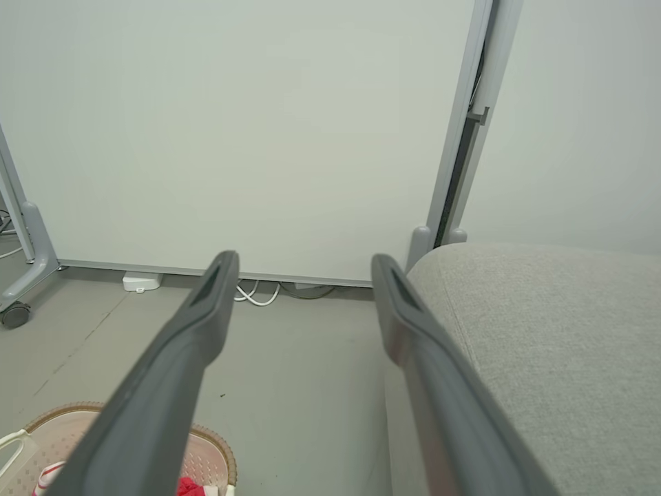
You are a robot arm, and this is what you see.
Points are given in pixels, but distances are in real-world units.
Query: The point at column 392, row 25 to the point at column 239, row 34, how far? No need to be exact.
Result: Somewhere around 267mm.
Query: depth of the point at column 617, row 182
No need to be exact.
Result: Close to 701mm.
Query: does the camera sit more than 300mm from the point at column 358, row 37
Result: yes
Query: I'd like the distance from the camera to the point at column 290, row 114. No need to be exact.
Result: Close to 651mm.
Query: I want to know how far the point at column 225, row 151 is from the camera. No need to be exact.
Result: Somewhere near 687mm.
Query: From the viewpoint of this shot, is the point at column 392, row 25 under 320mm away?
Result: no
Query: camera to the point at column 660, row 41 distance pls
No need to be exact.
Result: Somewhere near 565mm.
